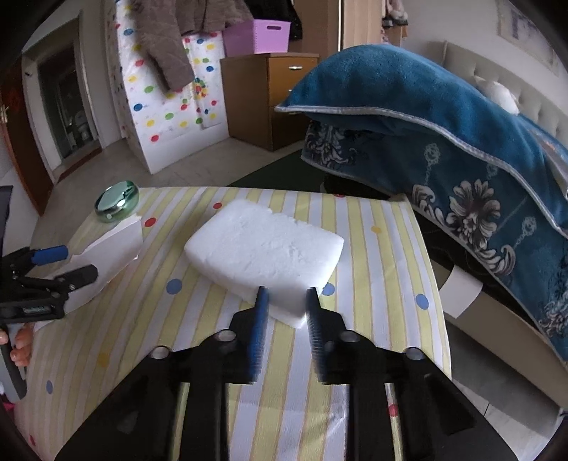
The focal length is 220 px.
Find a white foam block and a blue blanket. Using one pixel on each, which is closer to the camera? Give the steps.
White foam block: at (263, 248), depth ≈ 14.4 cm
Blue blanket: at (464, 146), depth ≈ 16.4 cm
Depths: 14.4 < 16.4
Closer: white foam block
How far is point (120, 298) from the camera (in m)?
0.145
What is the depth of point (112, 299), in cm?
14.4
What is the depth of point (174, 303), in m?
0.147
